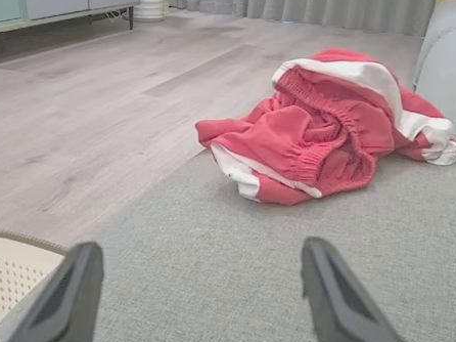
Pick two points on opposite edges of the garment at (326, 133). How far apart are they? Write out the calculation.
Real size ≈ 12.1 cm
Endpoints: (307, 59), (341, 191)
Size in pixels = √((341 - 307)² + (191 - 59)²) = 136 px
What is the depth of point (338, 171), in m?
0.436
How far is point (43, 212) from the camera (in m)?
1.121
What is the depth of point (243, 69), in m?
2.398
